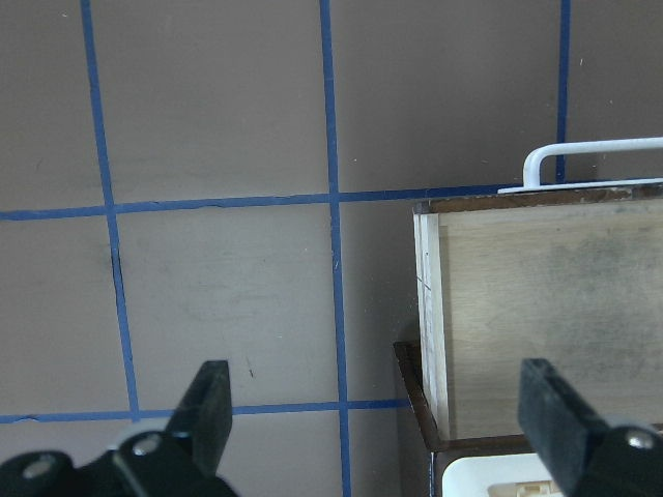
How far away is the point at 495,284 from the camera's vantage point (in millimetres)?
404

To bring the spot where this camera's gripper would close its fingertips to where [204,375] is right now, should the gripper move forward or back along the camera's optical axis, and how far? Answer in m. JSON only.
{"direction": "back", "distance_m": 0.027}

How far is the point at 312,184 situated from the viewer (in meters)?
0.512

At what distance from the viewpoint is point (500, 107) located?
0.500 m

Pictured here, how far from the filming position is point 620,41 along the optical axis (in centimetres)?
49.0

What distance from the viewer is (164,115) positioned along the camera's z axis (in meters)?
0.500

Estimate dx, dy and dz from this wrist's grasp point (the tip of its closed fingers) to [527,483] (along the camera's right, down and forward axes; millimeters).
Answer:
(116, 121, 168)

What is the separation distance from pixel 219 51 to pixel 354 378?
378mm

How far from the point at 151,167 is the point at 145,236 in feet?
0.244

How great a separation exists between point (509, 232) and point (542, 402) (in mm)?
294

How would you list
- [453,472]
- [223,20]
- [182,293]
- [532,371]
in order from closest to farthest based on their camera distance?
[532,371]
[453,472]
[223,20]
[182,293]

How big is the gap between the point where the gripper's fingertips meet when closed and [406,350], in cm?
36.8

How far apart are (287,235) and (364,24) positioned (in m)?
0.229

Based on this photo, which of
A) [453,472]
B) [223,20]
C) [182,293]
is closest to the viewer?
[453,472]

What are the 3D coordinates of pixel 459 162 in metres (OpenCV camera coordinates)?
(0.126, -0.090, 0.509)

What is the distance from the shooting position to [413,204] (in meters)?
0.516

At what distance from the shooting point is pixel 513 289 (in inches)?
15.90

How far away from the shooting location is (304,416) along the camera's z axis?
55.3 cm

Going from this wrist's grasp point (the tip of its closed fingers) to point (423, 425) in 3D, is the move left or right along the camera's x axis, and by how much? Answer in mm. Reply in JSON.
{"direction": "right", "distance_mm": 51}

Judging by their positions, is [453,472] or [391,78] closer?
[453,472]

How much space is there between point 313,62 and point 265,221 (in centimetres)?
17.0

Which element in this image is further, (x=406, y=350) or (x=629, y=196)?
(x=406, y=350)

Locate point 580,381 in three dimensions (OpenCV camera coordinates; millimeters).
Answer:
(204, 114, 410)

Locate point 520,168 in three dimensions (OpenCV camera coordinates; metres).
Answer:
(0.191, -0.084, 0.510)

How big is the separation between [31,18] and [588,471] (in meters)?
0.598

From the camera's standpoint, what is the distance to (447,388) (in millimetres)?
410
